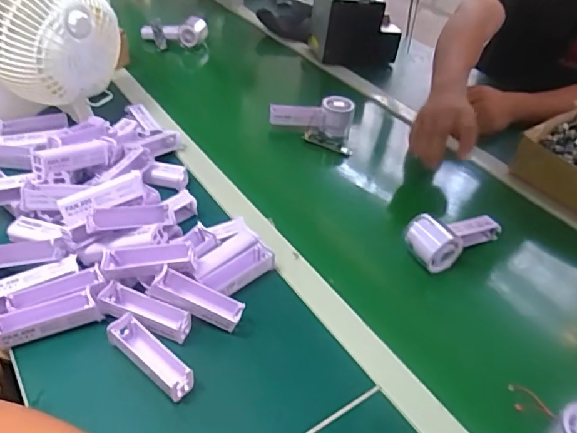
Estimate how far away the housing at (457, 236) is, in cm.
65.9
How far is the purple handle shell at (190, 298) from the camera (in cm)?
52.8
